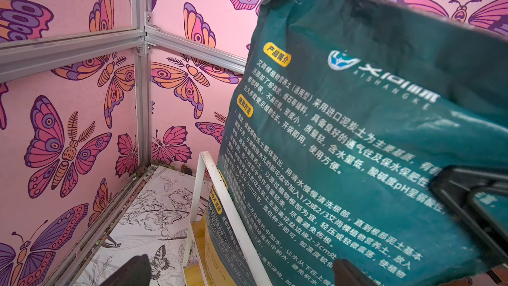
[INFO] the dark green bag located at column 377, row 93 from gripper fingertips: 117 millimeters
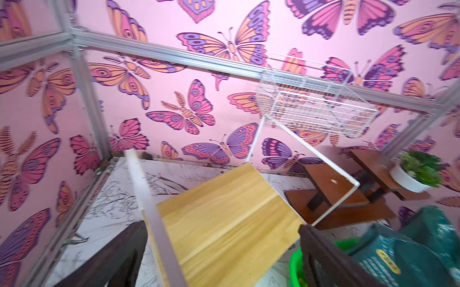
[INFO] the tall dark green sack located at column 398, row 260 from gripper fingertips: 323 millimeters
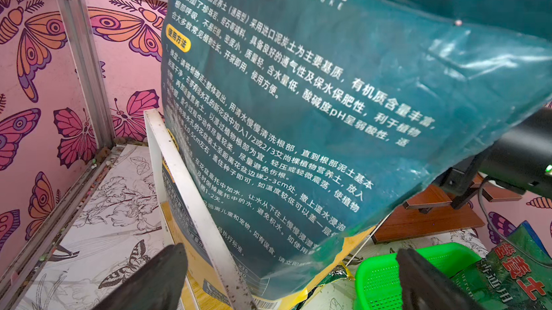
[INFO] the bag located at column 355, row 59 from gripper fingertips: 84 millimeters
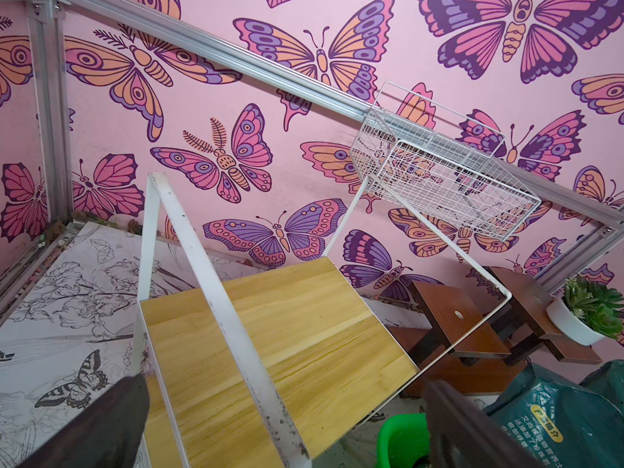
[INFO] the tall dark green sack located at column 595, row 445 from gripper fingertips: 337 millimeters
